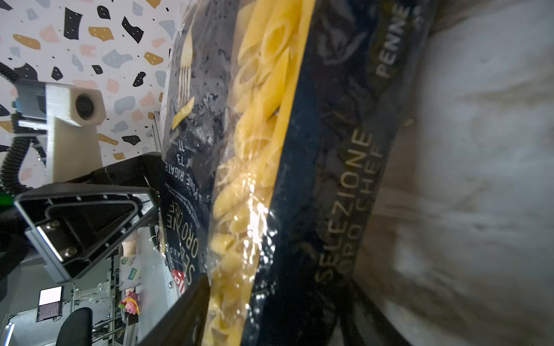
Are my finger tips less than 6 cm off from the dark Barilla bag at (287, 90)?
no
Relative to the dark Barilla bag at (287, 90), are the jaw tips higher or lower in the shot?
lower
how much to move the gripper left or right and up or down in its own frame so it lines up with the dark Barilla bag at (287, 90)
right: 0.6 cm; up: 8.1 cm
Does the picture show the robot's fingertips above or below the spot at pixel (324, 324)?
above
